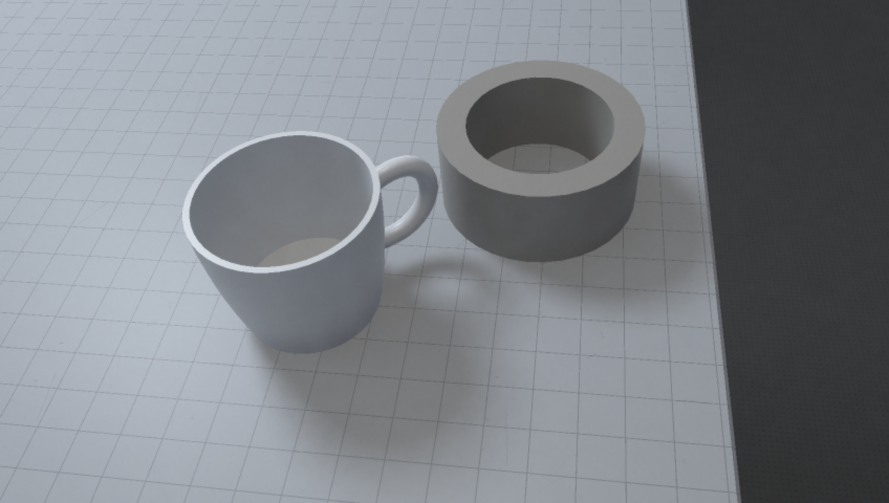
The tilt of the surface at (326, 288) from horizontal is 86 degrees.
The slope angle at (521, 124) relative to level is 90 degrees.
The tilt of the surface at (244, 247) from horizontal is 81 degrees.
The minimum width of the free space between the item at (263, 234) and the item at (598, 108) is 0.008 m.
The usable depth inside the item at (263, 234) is 0.065 m.
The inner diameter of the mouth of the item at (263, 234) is 0.082 m.
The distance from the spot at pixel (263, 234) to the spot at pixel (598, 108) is 0.188 m.
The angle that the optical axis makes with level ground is 49 degrees.
